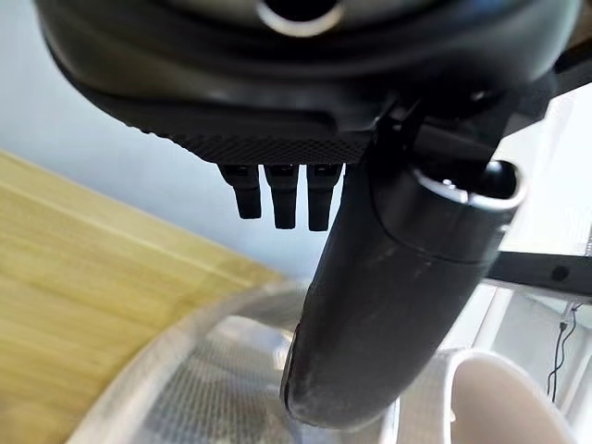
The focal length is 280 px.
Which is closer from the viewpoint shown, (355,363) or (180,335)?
(355,363)

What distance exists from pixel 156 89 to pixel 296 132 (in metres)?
0.027

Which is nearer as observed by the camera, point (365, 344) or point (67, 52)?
point (67, 52)

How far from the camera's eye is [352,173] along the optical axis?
6.7 centimetres

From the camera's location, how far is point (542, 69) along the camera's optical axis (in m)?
0.048

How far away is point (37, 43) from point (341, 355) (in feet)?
1.060

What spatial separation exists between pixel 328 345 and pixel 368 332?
0.013m

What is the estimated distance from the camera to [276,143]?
0.071 metres

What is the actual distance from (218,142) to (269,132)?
0.052 ft

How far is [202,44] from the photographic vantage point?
0.043m

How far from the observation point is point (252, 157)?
78 millimetres

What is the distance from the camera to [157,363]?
0.527ft

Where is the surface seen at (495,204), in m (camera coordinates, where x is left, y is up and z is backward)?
(-0.033, 0.005, -0.049)

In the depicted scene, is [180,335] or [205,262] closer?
[180,335]

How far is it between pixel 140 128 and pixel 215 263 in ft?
0.609

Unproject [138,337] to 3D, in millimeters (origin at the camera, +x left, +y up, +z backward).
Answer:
(130, -79, -213)

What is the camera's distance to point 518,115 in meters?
0.051

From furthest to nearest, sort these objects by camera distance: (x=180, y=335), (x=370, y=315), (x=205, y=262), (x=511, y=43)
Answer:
1. (x=205, y=262)
2. (x=180, y=335)
3. (x=370, y=315)
4. (x=511, y=43)

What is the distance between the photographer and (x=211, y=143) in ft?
0.229

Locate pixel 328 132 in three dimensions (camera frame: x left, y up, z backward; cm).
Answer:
(-0.4, 2.2, -6.0)

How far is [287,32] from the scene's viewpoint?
0.139 feet

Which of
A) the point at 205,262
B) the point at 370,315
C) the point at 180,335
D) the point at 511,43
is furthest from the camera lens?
the point at 205,262
